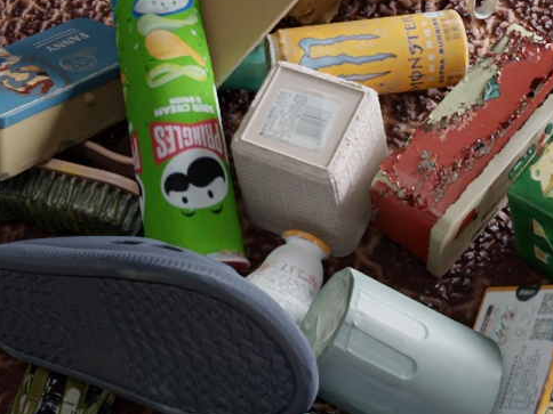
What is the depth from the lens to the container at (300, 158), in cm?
73.8
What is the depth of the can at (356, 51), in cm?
79.0
